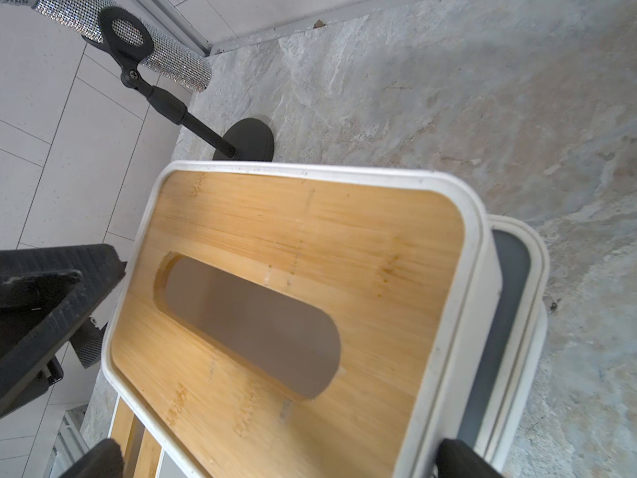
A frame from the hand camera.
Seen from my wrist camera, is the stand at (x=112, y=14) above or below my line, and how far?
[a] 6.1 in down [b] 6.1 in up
b
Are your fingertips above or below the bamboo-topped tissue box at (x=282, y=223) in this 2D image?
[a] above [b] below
b
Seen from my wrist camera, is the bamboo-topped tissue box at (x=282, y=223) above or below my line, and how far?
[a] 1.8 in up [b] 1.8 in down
a
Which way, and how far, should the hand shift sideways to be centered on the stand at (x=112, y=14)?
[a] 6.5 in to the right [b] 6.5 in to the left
b
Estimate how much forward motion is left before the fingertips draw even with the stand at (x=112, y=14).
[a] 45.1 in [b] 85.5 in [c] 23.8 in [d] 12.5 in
d
